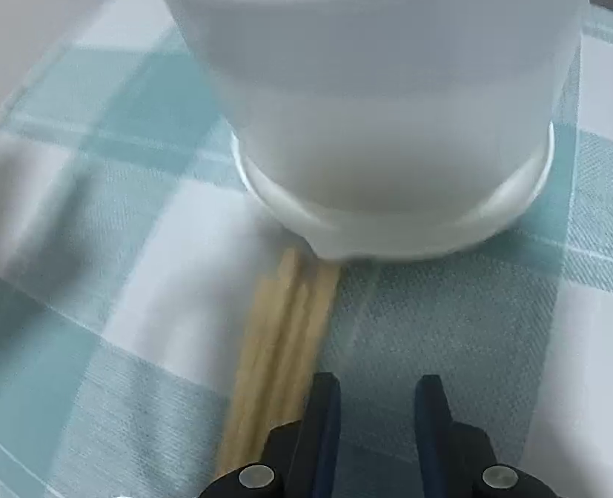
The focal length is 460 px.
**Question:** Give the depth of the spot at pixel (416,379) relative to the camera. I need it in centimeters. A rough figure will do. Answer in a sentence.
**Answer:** Along the camera's viewing axis, the spot at pixel (416,379) is 13 centimeters out.

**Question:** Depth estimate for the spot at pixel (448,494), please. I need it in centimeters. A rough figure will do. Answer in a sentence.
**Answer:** The camera is separated from the spot at pixel (448,494) by 7 centimeters.

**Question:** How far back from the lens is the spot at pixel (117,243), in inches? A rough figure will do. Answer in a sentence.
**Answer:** The z-distance from the camera to the spot at pixel (117,243) is 7 inches.

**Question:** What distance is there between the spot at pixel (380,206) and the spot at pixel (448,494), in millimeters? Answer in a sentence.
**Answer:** The real-world distance between the spot at pixel (380,206) and the spot at pixel (448,494) is approximately 77 millimeters.

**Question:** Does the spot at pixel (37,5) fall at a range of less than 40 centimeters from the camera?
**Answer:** yes

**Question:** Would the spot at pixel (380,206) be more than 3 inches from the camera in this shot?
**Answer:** yes

